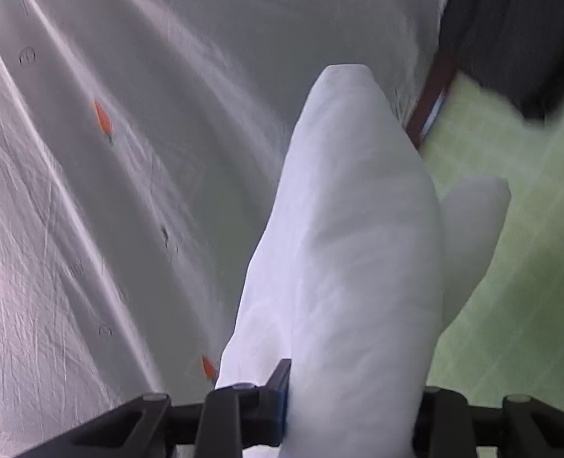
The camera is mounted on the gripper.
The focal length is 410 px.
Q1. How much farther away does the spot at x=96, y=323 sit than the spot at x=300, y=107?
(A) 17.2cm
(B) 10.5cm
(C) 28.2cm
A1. A

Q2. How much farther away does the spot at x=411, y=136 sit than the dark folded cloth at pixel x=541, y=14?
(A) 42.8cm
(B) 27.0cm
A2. B

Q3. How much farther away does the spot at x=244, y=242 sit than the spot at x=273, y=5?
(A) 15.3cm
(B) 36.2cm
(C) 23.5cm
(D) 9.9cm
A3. A

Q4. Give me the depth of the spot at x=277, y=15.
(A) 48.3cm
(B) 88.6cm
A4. A

